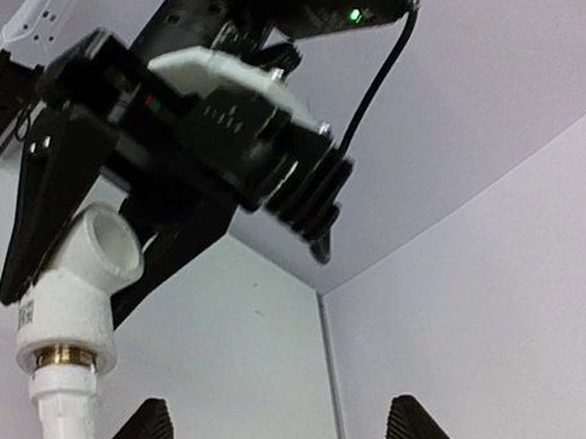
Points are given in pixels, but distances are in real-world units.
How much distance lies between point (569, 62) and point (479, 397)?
0.644 meters

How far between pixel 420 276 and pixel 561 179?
357mm

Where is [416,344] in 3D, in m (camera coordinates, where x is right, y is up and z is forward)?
(0.241, -0.246, 0.840)

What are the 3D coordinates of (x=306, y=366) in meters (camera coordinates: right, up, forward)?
(0.027, -0.281, 0.832)

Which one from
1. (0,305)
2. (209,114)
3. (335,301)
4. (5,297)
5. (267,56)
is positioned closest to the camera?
(209,114)

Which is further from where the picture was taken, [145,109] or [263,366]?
[263,366]

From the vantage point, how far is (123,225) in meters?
0.167

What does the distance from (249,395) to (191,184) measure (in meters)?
0.576

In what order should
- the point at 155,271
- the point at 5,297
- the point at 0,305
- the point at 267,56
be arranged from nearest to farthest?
the point at 5,297 < the point at 155,271 < the point at 267,56 < the point at 0,305

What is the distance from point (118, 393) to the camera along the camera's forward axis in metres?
0.491

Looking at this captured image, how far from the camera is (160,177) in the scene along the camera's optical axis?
6.86 inches

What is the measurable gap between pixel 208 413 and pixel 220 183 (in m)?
0.502

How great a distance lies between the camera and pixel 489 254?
836 millimetres

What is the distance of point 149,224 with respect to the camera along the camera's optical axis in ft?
0.604

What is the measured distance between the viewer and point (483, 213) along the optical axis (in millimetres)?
898

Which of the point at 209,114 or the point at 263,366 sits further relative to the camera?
the point at 263,366

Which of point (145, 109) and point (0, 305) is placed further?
point (0, 305)

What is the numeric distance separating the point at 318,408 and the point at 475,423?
282 millimetres

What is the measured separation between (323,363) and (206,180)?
0.775 metres

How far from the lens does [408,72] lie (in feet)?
2.381

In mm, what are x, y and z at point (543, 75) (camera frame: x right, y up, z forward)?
(483, 269, 744)

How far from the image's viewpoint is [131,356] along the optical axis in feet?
1.779

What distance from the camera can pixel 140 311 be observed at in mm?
598
